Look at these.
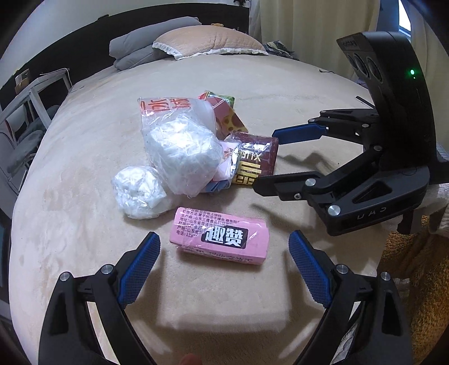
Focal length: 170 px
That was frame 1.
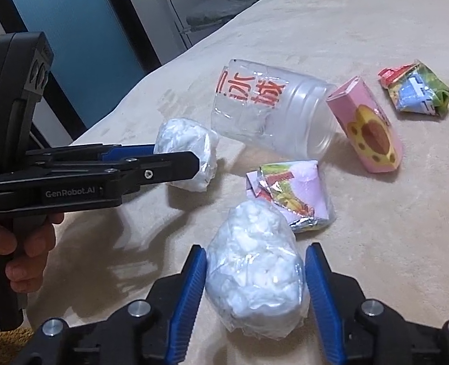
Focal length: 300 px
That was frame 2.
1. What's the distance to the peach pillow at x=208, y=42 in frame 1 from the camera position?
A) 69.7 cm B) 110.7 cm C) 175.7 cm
A)
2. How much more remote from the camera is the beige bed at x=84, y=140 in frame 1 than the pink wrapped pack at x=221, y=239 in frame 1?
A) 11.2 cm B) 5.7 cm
A)
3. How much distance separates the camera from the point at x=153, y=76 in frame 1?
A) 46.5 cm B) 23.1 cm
A)
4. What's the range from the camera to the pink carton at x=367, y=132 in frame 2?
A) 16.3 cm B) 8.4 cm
A)
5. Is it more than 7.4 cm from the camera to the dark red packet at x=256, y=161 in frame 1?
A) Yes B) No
A)
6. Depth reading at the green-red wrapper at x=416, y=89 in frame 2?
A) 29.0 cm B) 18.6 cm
B)
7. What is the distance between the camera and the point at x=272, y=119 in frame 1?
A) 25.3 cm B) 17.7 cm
A)
